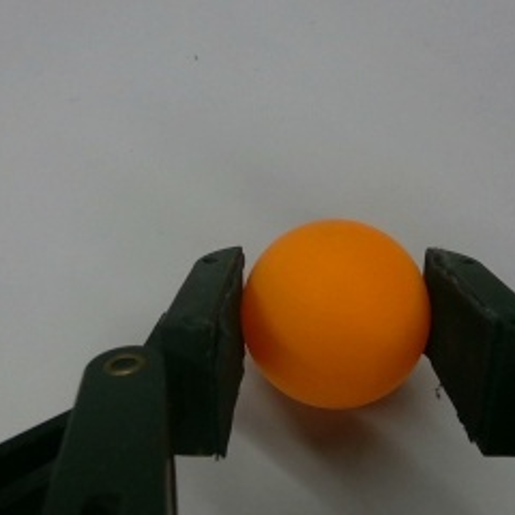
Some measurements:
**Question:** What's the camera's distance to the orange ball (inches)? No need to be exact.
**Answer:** I'd estimate 3 in.

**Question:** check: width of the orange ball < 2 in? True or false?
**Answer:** True.

